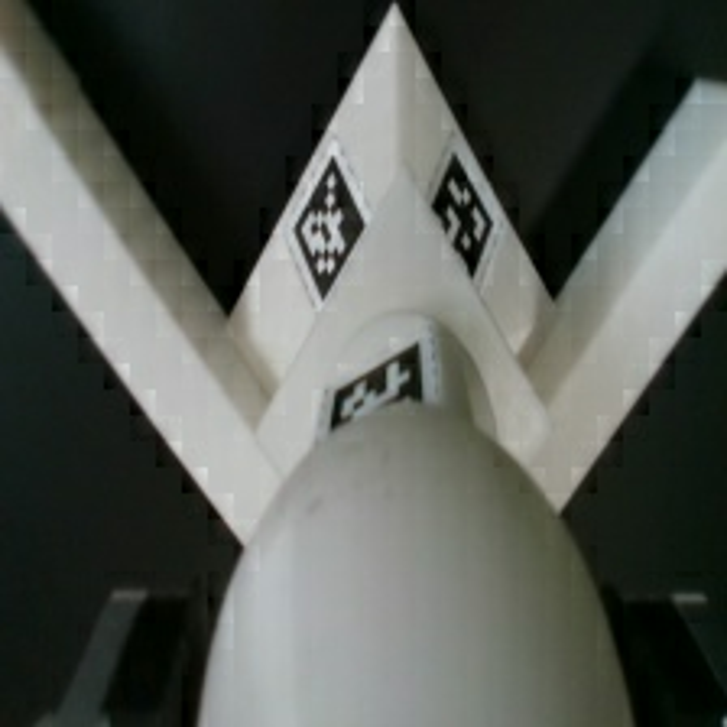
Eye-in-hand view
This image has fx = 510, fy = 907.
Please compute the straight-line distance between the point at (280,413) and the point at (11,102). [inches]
Around 3.7 inches.
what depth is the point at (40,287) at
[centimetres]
Around 18.8 centimetres.
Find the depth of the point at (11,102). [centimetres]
Around 14.6 centimetres.
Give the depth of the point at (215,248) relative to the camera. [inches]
Around 7.3 inches.
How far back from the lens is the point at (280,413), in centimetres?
Around 13.4 centimetres.
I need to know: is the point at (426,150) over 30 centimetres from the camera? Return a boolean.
False
